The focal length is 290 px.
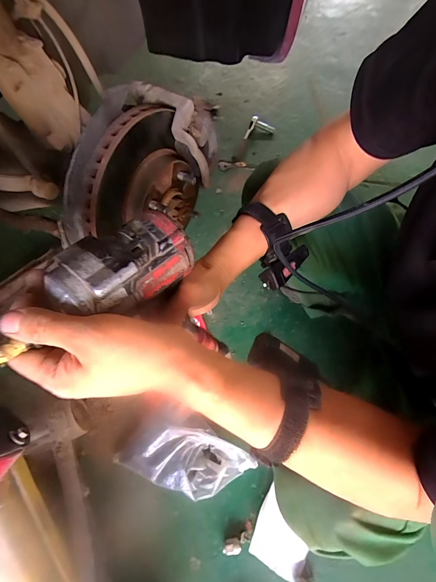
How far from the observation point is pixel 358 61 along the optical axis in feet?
3.563

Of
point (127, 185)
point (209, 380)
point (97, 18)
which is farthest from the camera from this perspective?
point (97, 18)

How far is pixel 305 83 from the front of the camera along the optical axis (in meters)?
1.088

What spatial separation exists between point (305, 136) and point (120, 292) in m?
0.976

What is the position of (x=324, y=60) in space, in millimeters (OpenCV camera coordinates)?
(407, -873, 1134)

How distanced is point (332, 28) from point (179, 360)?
162.7cm

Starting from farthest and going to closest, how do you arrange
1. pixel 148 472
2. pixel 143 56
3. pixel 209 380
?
pixel 143 56
pixel 148 472
pixel 209 380

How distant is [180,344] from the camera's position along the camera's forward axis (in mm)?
218

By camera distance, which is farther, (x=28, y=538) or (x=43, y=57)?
(x=28, y=538)

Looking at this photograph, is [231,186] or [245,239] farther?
[231,186]

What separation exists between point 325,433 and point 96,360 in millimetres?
178

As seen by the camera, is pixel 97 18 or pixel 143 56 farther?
pixel 143 56

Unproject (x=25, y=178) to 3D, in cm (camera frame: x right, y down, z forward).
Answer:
(-32.0, -18.7, 50.5)

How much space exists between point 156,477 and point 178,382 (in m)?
0.453

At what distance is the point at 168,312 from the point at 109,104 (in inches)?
10.96

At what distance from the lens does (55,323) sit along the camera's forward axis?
0.635 feet

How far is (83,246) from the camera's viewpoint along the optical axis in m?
0.237

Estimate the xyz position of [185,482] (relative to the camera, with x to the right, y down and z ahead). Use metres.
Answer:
(-0.062, 0.364, 0.545)

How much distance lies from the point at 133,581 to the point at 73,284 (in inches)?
23.56

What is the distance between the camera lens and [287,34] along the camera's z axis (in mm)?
532

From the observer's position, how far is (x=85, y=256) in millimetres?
223

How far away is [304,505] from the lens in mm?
275

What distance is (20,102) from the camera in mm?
384
